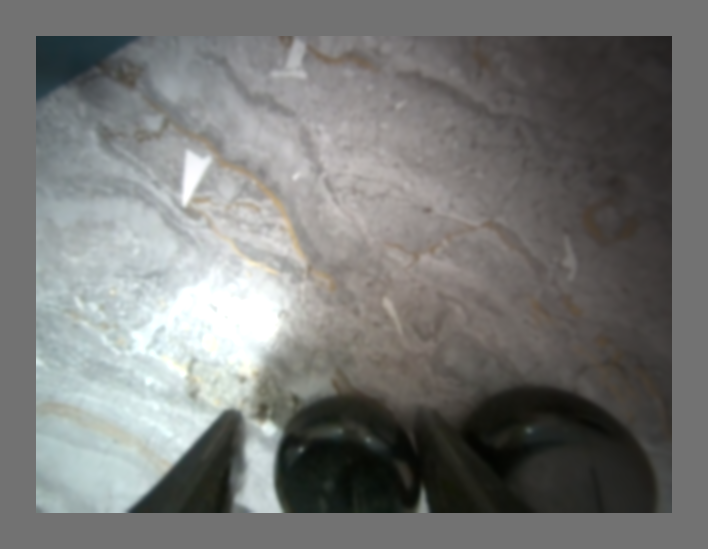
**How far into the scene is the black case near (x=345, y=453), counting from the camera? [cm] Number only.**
8.2

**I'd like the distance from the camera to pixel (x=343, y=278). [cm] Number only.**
9.3

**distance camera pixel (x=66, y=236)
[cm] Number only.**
9.7

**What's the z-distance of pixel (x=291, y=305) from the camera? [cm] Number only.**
9.6

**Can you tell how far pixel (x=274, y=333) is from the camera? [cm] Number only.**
9.8

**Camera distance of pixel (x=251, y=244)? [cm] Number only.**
9.3

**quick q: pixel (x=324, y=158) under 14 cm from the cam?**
yes

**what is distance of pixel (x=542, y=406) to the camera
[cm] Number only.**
8.2

